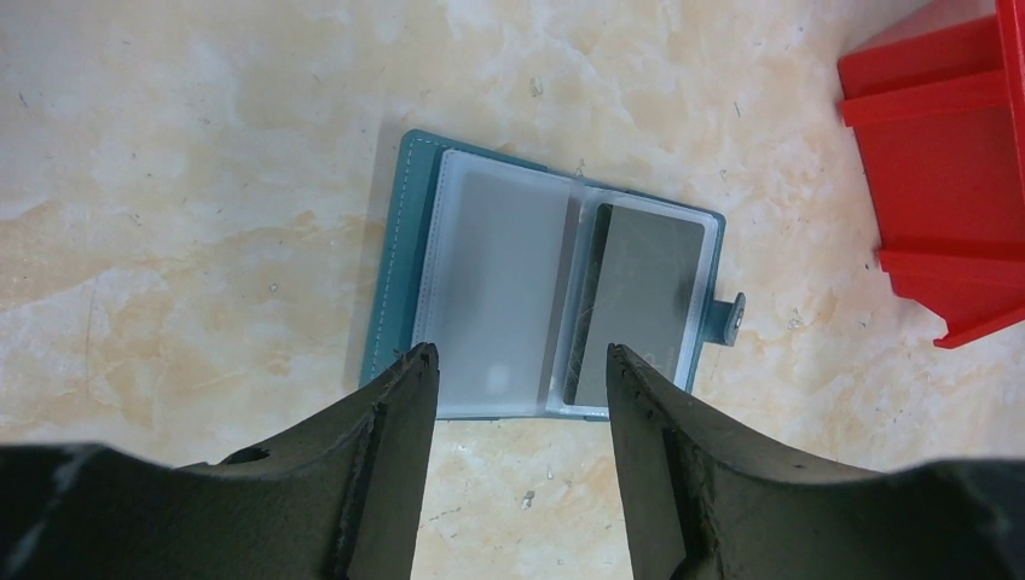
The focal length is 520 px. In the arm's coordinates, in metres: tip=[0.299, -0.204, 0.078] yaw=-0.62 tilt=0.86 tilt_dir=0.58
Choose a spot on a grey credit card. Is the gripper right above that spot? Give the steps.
Grey credit card: at (646, 247)
Where the gripper would land: (469, 331)
Gap right in the image ≈ 0.078 m
Gap up in the image ≈ 0.031 m
Image right, in the arm's axes = (cos(yaw), sin(yaw)) = (cos(-0.62), sin(-0.62)) = (0.814, -0.581)
Image up, in the arm's axes = (-sin(yaw), cos(yaw)) = (0.581, 0.814)
Move = gap right * image right + gap up * image up = 0.078 * (0.814, -0.581) + 0.031 * (0.581, 0.814) = (0.082, -0.020) m
New position = tip + move = (0.299, -0.204) + (0.082, -0.020) = (0.381, -0.224) m
Length of the move = sqrt(0.082^2 + (-0.020)^2) = 0.084 m
Lined up (within 0.02 m)? 0.084 >= 0.02, so no
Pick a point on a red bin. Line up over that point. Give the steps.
Red bin: at (933, 91)
Where the gripper would land: (469, 331)
Gap right in the image ≈ 0.202 m
Gap up in the image ≈ 0.100 m
Image right, in the arm's axes = (cos(yaw), sin(yaw)) = (cos(-0.62), sin(-0.62)) = (0.814, -0.581)
Image up, in the arm's axes = (-sin(yaw), cos(yaw)) = (0.581, 0.814)
Move = gap right * image right + gap up * image up = 0.202 * (0.814, -0.581) + 0.100 * (0.581, 0.814) = (0.223, -0.036) m
New position = tip + move = (0.299, -0.204) + (0.223, -0.036) = (0.522, -0.240) m
Length of the move = sqrt(0.223^2 + (-0.036)^2) = 0.226 m
Lined up before moving (within 0.02 m)? 0.226 >= 0.02, so no
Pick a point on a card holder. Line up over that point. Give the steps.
Card holder: at (552, 266)
Where the gripper would land: (469, 331)
Gap right in the image ≈ 0.034 m
Gap up in the image ≈ 0.023 m
Image right, in the arm's axes = (cos(yaw), sin(yaw)) = (cos(-0.62), sin(-0.62)) = (0.814, -0.581)
Image up, in the arm's axes = (-sin(yaw), cos(yaw)) = (0.581, 0.814)
Move = gap right * image right + gap up * image up = 0.034 * (0.814, -0.581) + 0.023 * (0.581, 0.814) = (0.041, -0.001) m
New position = tip + move = (0.299, -0.204) + (0.041, -0.001) = (0.340, -0.205) m
Length of the move = sqrt(0.041^2 + (-0.001)^2) = 0.041 m
Lined up before moving (within 0.02 m)? 0.041 >= 0.02, so no
